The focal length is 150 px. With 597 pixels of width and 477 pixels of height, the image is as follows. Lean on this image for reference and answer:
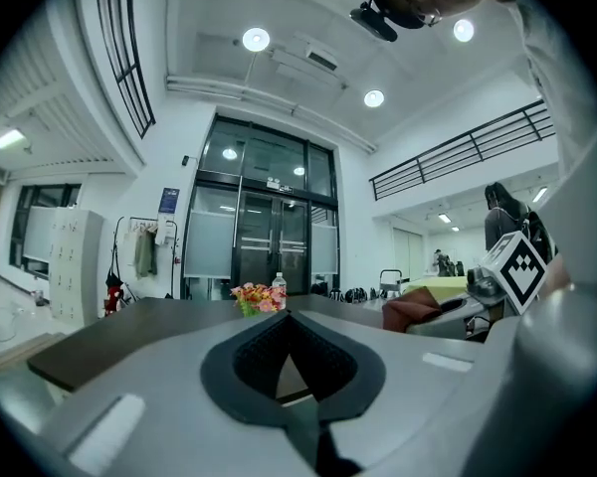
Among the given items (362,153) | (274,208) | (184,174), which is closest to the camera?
(184,174)

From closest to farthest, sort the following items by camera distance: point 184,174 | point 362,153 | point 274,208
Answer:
1. point 184,174
2. point 274,208
3. point 362,153

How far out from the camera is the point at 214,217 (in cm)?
265.5

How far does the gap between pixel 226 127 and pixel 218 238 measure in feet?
9.240

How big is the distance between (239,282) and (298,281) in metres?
1.291

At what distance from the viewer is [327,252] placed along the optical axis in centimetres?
379.1

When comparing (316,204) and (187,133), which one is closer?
(187,133)

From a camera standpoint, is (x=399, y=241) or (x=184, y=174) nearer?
(x=184, y=174)

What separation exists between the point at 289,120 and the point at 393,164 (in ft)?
10.768

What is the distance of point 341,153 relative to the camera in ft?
13.736

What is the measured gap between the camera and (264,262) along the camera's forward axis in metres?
2.996

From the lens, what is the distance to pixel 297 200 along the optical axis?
11.591 feet

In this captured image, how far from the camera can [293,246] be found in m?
3.331

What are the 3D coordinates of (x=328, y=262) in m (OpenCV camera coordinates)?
(0.773, 0.620, 3.767)

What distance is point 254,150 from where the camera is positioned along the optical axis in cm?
328.2

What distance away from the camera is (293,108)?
10.443ft

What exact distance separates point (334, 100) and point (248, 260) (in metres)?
4.562

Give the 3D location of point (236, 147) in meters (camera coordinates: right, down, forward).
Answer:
(-1.456, -2.169, 3.077)

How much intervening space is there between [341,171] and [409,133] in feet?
7.946

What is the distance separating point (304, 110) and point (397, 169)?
3083 millimetres

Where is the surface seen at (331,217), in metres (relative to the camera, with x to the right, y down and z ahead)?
(0.924, -0.594, 4.101)

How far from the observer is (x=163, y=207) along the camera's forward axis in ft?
6.389

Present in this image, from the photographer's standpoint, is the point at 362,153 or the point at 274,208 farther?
the point at 362,153
